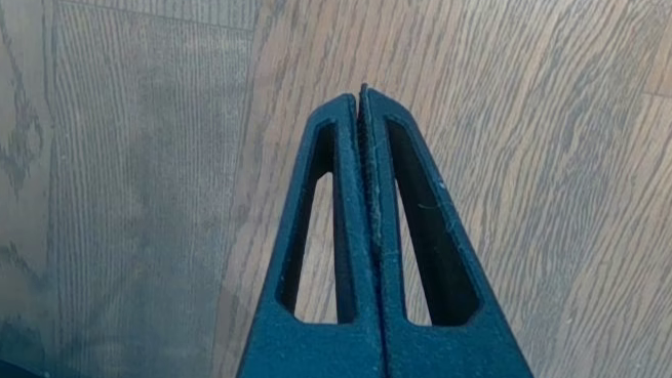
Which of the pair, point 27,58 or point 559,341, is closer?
point 27,58

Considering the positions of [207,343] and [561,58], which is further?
[207,343]

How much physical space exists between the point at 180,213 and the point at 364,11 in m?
0.184

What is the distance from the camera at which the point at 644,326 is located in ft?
1.582

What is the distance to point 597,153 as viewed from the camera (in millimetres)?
427

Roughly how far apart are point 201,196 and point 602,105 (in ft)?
0.863

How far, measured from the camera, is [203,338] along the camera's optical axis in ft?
1.621

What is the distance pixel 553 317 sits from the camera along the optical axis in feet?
1.573

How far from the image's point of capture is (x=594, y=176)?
0.434m

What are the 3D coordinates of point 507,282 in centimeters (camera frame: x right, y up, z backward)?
(11.6, -6.3, -46.8)

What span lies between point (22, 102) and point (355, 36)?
0.724ft

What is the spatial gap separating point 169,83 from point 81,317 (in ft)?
0.644

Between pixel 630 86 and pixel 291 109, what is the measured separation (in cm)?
20.8

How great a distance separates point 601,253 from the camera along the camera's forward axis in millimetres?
458

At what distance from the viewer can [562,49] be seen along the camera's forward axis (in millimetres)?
399

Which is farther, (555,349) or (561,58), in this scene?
(555,349)

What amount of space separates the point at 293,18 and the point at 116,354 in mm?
289

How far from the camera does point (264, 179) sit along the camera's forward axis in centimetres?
44.1

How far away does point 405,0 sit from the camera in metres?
0.389

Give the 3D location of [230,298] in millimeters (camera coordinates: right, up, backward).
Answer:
(-77, -78, -480)

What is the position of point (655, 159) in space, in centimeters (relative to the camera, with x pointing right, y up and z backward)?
(20.1, 1.9, -42.8)
